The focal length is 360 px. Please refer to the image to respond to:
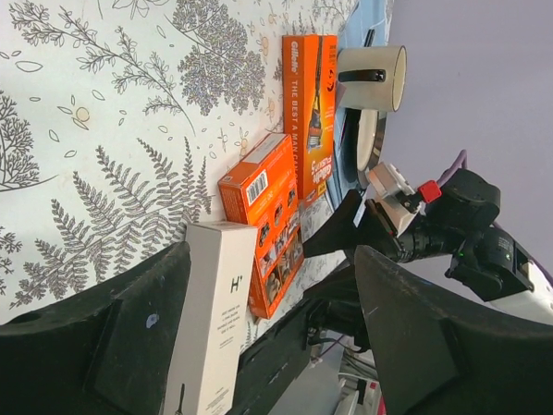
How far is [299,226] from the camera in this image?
0.426 meters

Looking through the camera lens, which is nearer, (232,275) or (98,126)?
(98,126)

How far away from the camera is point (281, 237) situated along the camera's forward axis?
383 mm

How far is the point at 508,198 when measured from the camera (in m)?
0.770

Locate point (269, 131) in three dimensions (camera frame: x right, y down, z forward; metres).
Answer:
(-0.007, -0.078, 0.373)

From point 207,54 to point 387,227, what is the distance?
10.21 inches

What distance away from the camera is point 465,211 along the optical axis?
40.2cm

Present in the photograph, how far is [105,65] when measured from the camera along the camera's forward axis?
0.193 m

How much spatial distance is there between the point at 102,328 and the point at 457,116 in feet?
2.856

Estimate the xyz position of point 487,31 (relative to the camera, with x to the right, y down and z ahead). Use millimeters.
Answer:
(442, -367, 751)

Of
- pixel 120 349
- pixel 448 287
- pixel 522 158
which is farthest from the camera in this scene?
pixel 448 287

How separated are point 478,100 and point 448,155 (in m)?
0.130

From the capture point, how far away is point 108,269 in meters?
0.218

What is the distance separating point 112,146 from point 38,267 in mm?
74

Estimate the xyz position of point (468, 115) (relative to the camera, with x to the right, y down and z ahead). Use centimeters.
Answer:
(41.8, -19.9, 78.5)

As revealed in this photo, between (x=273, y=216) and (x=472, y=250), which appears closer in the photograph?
(x=273, y=216)

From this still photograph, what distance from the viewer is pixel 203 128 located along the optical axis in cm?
27.7

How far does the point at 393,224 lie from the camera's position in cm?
40.7

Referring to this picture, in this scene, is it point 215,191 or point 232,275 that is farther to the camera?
point 215,191

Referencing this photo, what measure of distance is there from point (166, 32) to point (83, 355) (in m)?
0.213

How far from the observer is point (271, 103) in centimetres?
36.4

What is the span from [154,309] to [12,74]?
0.126 meters

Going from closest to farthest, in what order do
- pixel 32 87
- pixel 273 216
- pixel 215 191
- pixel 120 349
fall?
pixel 120 349, pixel 32 87, pixel 215 191, pixel 273 216
